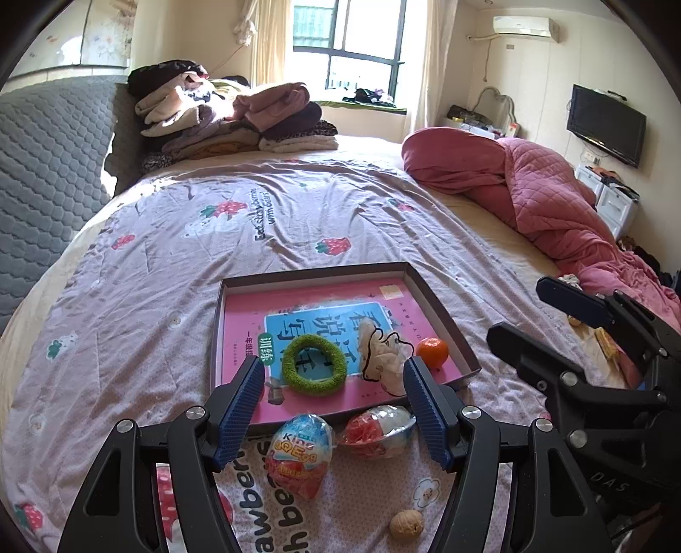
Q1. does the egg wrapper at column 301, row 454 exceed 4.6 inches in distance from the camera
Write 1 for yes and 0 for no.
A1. 1

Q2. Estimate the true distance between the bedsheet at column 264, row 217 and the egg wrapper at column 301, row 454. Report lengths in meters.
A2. 0.494 meters.

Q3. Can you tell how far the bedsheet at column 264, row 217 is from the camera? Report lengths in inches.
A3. 21.8 inches.

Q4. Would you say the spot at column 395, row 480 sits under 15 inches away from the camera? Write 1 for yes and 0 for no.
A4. 1

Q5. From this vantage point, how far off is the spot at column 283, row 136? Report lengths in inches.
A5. 41.1 inches.

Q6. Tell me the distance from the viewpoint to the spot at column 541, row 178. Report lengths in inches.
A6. 23.9 inches.

